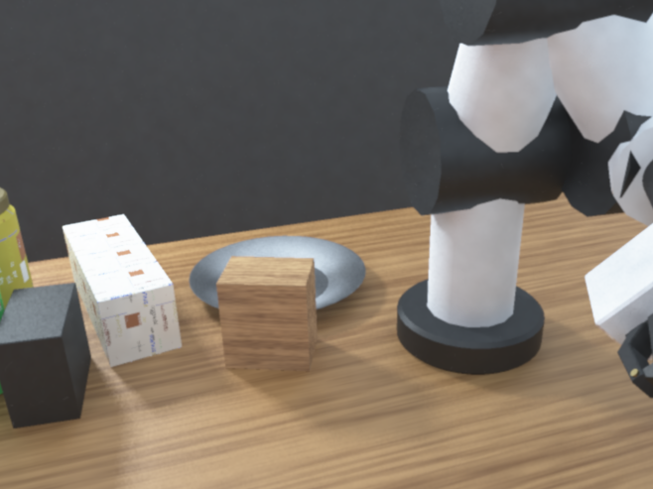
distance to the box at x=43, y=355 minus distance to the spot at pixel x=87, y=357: -3.8 in.
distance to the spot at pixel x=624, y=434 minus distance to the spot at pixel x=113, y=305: -3.4 in.
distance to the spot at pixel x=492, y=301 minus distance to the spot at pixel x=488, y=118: 3.7 in.
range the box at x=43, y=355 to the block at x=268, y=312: 7.4 in.
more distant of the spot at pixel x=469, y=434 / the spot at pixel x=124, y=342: The spot at pixel x=124, y=342.
